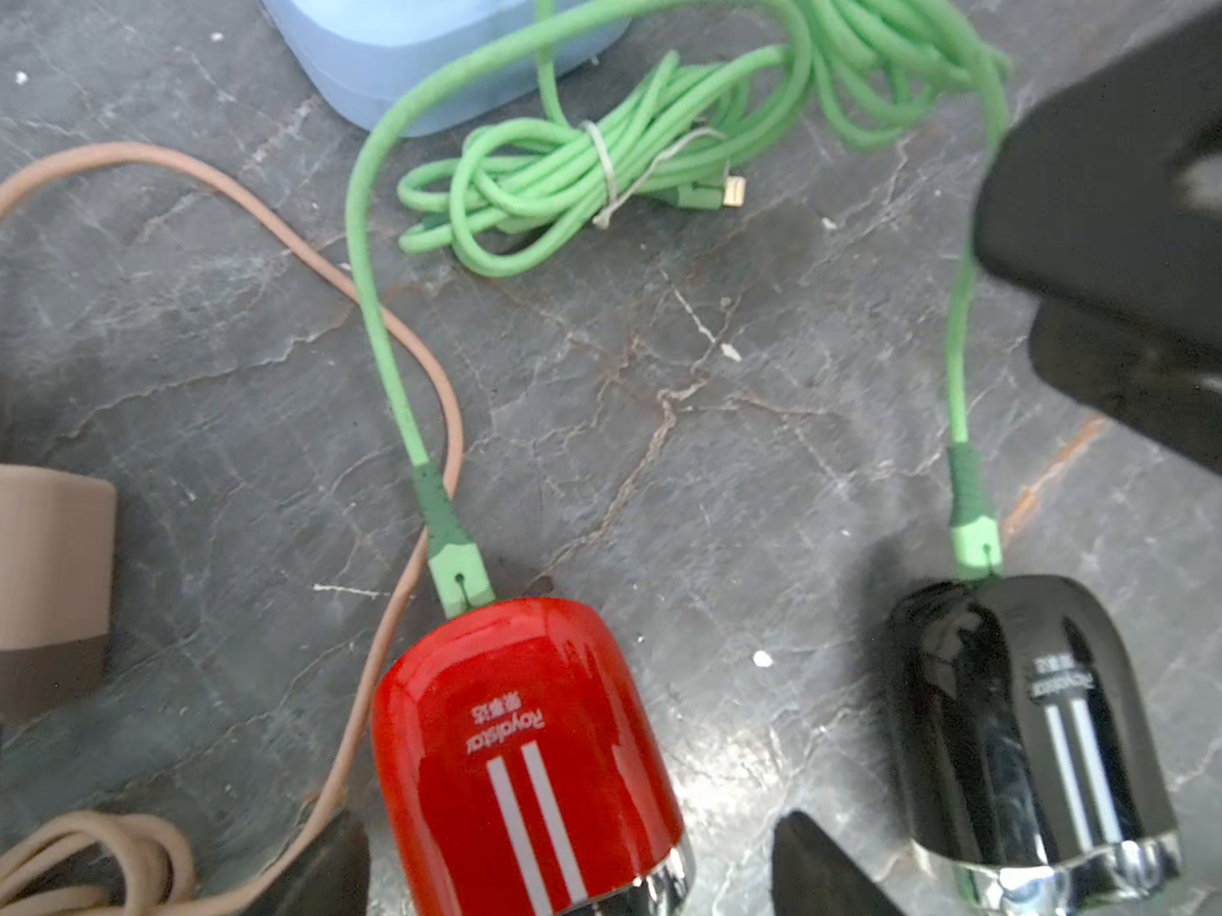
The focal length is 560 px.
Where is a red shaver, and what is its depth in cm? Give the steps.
Pixel: (523, 769)
Edge pixels: (395, 842), (662, 760)
Apparent size = sqrt((662 - 395)**2 + (842 - 760)**2) = 279 px
True size ~ 5.4 cm
Distance = focal length * true size / apparent size = 560 * 5.4 / 279 = 10.8 cm
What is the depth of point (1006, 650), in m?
0.125
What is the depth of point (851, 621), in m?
0.152
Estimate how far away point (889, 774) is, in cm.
14.9
